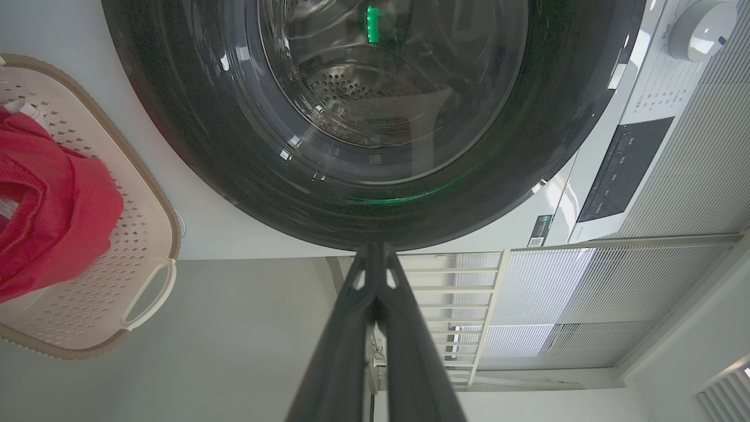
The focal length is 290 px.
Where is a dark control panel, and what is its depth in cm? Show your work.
Pixel: (624, 170)
Edge pixels: (595, 219), (646, 121)
Size in the image = √((646 − 595)² + (219 − 121)²) = 110 px
Physical size ≈ 15.2 cm
Distance = focal length × physical size ÷ size in the image = 290 × 15.2 ÷ 110 = 40.1 cm
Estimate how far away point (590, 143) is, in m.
0.349
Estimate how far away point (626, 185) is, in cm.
39.7
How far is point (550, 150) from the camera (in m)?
0.304
